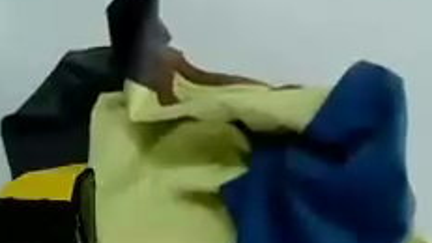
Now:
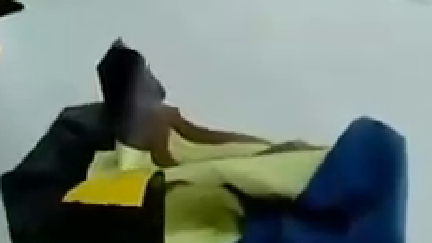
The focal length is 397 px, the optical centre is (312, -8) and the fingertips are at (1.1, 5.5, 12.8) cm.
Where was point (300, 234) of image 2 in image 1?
[304, 165]
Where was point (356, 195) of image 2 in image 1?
[358, 129]
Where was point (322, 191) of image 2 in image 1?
[327, 124]
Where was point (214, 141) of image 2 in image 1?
[217, 83]
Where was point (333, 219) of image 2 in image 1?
[335, 152]
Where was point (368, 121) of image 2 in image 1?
[368, 64]
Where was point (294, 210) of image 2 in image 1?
[300, 142]
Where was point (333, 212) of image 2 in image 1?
[336, 145]
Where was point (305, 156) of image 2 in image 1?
[310, 92]
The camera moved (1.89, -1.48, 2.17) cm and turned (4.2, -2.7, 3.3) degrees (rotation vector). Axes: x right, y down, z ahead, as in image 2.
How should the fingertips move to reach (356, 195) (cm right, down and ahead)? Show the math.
In image 1: (358, 129)
Lens distortion: too large to triangulate
Depth ≈ 18.9 cm
Right of the camera ≈ 2.3 cm
Down from the camera ≈ 10.7 cm
From the fingertips = (right, down, depth) − fingertips = (2.3, 10.7, 18.9) − (1.1, 5.5, 12.8) = (1.2, 5.2, 6.1) cm
If I closed now, would that point be between the fingertips? no
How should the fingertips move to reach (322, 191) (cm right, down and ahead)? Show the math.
In image 1: (327, 124)
Lens distortion: too large to triangulate
Depth ≈ 20.0 cm
Right of the camera ≈ 0.6 cm
Down from the camera ≈ 11.0 cm
From the fingertips = (right, down, depth) − fingertips = (0.6, 11.0, 20.0) − (1.1, 5.5, 12.8) = (-0.5, 5.5, 7.2) cm
If I closed now, would that point be between the fingertips? no
